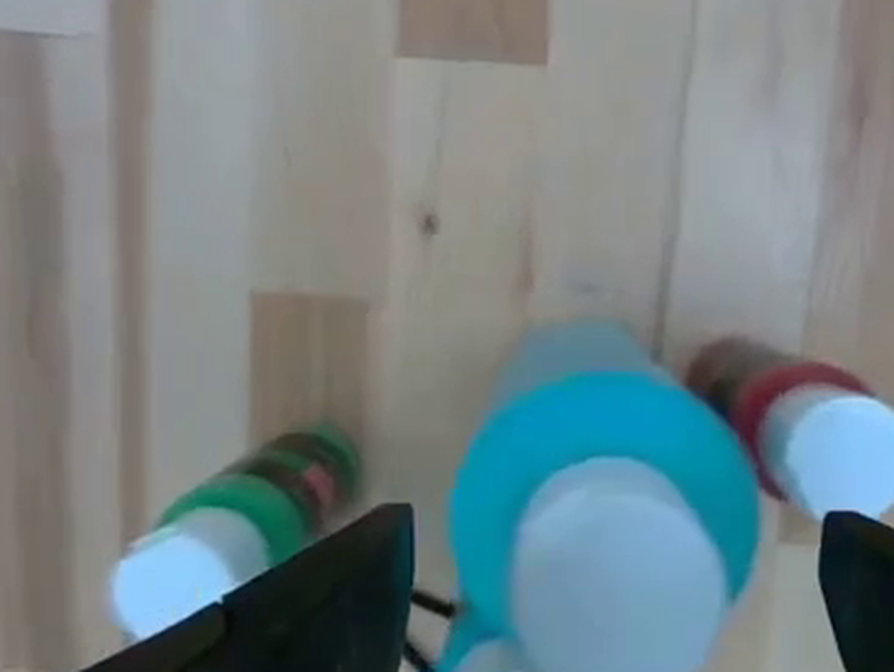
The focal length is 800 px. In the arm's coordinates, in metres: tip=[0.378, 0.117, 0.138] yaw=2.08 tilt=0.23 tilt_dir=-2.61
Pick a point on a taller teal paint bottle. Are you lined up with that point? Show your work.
Taller teal paint bottle: at (604, 502)
Going straight down, the gripper lands at: (626, 539)
Offset right in the image ≈ -0.003 m
Offset up in the image ≈ 0.009 m
Image right, in the arm's axes = (cos(yaw), sin(yaw)) = (cos(2.08), sin(2.08)) = (-0.487, 0.873)
Image up, in the arm's axes = (-sin(yaw), cos(yaw)) = (-0.873, -0.487)
Move = offset right * image right + offset up * image up = -0.003 * (-0.487, 0.873) + 0.009 * (-0.873, -0.487) = (-0.006, -0.007) m
Target = tip + move = (0.378, 0.117) + (-0.006, -0.007) = (0.372, 0.110) m
Distance to move = sqrt((-0.006)^2 + (-0.007)^2) = 0.009 m
Lined up (within 0.02 m)? 0.009 < 0.02, so yes
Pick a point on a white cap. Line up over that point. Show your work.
White cap: at (621, 597)
Going straight down, the gripper lands at: (626, 539)
Offset right in the image ≈ -0.002 m
Offset up in the image ≈ -0.003 m
Image right, in the arm's axes = (cos(yaw), sin(yaw)) = (cos(2.08), sin(2.08)) = (-0.487, 0.873)
Image up, in the arm's axes = (-sin(yaw), cos(yaw)) = (-0.873, -0.487)
Move = offset right * image right + offset up * image up = -0.002 * (-0.487, 0.873) + (-0.003) * (-0.873, -0.487) = (0.004, 0.000) m
Target = tip + move = (0.378, 0.117) + (0.004, 0.000) = (0.382, 0.117) m
Distance to move = sqrt(0.004^2 + 0.000^2) = 0.004 m
Lined up already (within 0.02 m)? 0.004 < 0.02, so yes
